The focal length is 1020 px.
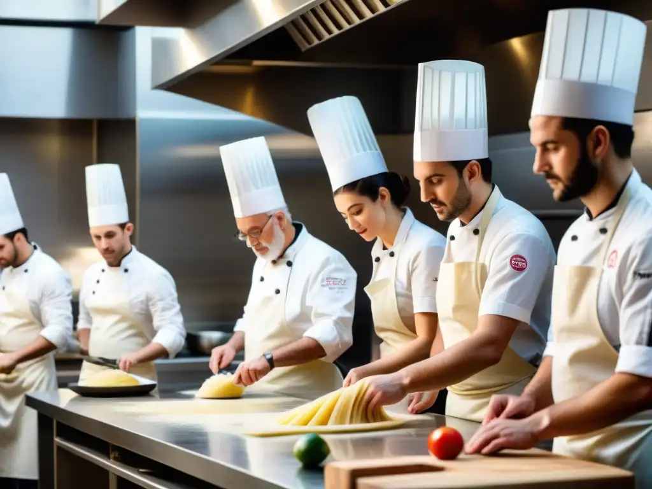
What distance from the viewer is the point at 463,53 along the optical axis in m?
3.94

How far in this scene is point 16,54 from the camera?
538 centimetres

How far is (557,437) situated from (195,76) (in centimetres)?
321

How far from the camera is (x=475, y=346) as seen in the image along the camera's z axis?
2439 millimetres

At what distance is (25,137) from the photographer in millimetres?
5660

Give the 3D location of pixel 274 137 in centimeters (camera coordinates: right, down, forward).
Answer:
(-27, -56, 536)

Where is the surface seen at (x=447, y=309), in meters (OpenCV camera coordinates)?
(0.33, 0.17, 2.75)

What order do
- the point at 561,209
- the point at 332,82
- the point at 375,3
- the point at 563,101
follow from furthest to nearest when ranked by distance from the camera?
the point at 332,82 > the point at 561,209 > the point at 375,3 > the point at 563,101

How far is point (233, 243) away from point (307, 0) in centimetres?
273

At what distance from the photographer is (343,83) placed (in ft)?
15.6

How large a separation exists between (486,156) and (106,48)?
3275 millimetres

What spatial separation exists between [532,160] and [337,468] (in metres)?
2.18

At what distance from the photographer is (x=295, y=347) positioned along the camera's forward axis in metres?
3.40

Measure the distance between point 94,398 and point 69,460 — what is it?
0.25 m

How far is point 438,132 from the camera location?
8.76 feet

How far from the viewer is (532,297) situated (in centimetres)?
249

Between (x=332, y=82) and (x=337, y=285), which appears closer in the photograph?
(x=337, y=285)

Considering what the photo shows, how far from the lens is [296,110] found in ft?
16.1

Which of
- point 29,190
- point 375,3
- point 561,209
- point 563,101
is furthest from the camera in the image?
point 29,190

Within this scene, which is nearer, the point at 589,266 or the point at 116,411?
the point at 589,266

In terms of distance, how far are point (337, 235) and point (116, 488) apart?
2599 millimetres

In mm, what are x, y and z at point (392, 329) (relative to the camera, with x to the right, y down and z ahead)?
(214, 273, 3287)
